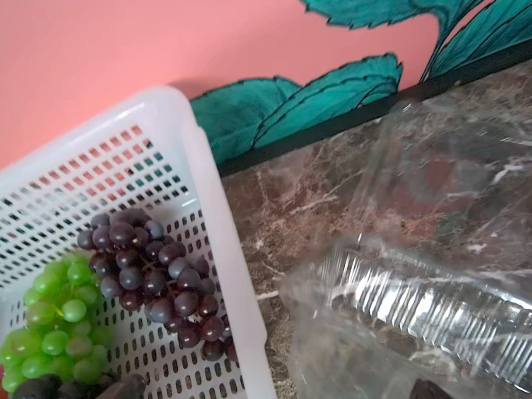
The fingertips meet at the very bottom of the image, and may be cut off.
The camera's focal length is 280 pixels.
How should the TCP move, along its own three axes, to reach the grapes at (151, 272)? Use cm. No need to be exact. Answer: 10 cm left, 4 cm down, 13 cm forward
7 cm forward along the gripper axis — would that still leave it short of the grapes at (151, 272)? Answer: yes
